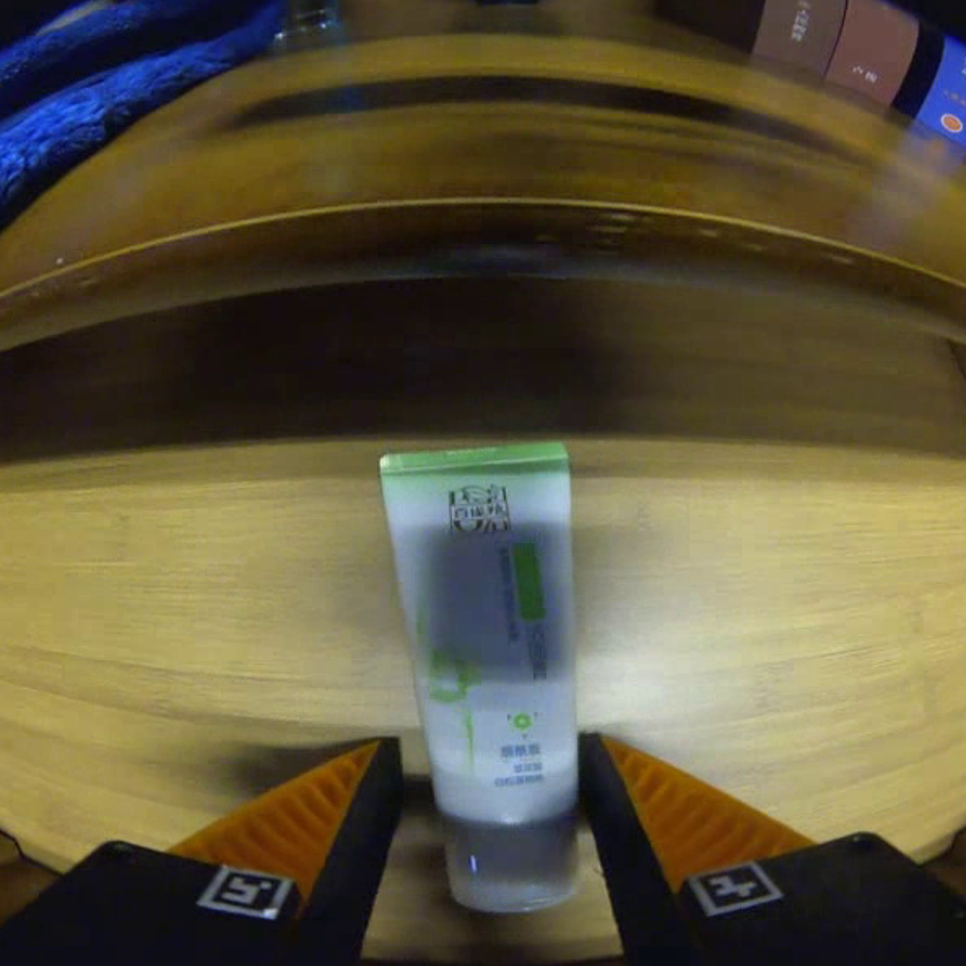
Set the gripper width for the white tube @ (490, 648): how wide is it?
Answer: 3.8 centimetres
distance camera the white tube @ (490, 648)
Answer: 11.8 centimetres
